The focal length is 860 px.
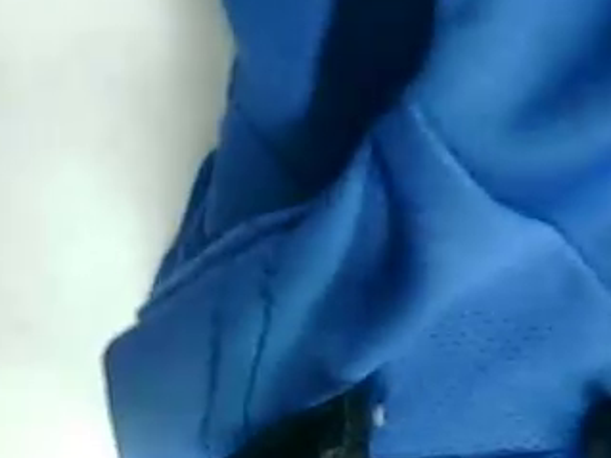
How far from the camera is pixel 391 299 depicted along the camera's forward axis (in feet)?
0.376

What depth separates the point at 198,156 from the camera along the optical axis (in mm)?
110

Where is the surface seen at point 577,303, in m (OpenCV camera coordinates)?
(0.037, 0.010, 0.114)

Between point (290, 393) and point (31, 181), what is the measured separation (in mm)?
43

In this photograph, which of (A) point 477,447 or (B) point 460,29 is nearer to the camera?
(B) point 460,29

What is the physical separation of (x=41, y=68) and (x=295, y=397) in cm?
5.3

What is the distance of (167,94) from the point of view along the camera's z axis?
10.8 cm

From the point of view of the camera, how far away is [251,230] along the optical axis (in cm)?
11.4

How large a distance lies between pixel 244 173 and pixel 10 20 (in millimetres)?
31

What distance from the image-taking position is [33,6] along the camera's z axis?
0.348 feet

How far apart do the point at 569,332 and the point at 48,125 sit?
72 millimetres

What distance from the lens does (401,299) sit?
0.374ft

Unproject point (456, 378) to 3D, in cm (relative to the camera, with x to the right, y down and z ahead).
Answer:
(2.2, 2.1, 12.1)

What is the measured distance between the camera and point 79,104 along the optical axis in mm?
110

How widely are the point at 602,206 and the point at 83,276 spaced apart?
2.71 inches

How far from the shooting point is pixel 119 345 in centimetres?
12.3

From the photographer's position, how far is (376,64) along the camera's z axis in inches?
4.21

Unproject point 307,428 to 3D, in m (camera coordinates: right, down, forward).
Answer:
(0.000, 0.028, 0.119)
